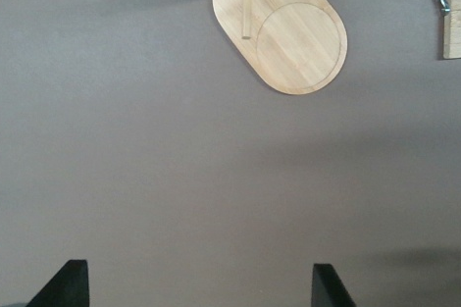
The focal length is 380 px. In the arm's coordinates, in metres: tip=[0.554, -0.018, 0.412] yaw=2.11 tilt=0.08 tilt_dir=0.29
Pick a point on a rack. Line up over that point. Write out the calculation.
Rack: pixel (295, 39)
Going straight down, the gripper lands at: (223, 136)
Gap right in the image ≈ 0.107 m
Gap up in the image ≈ 0.139 m
Image right, in the arm's axes = (cos(yaw), sin(yaw)) = (cos(2.11), sin(2.11)) = (-0.513, 0.858)
Image up, in the arm's axes = (-sin(yaw), cos(yaw)) = (-0.858, -0.513)
Move = gap right · image right + gap up · image up = 0.107 · (-0.513, 0.858) + 0.139 · (-0.858, -0.513) = (-0.174, 0.020) m
New position = tip + move = (0.554, -0.018) + (-0.174, 0.020) = (0.380, 0.002) m
Distance to move = √((-0.174)² + 0.020²) = 0.175 m
Already lined up (within 0.02 m)? 0.175 ≥ 0.02, so no
